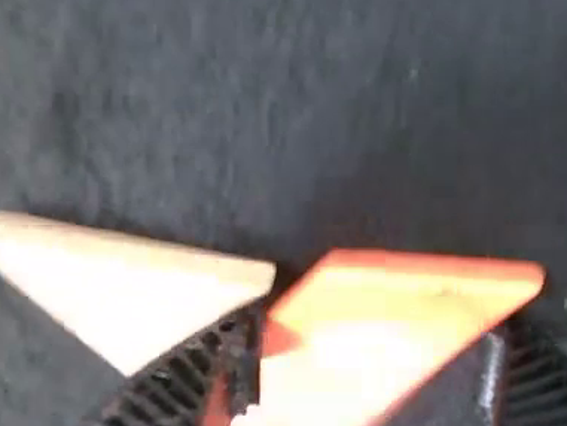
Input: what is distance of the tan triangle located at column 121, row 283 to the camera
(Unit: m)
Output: approximately 0.116 meters
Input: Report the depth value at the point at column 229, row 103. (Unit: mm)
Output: approximately 99 millimeters
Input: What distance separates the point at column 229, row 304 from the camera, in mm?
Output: approximately 116 millimeters
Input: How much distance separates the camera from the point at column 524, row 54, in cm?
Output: approximately 9.2 centimeters
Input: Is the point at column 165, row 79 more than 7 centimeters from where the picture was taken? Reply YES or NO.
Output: YES
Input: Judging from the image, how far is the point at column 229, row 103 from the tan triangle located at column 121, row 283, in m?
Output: approximately 0.038 meters
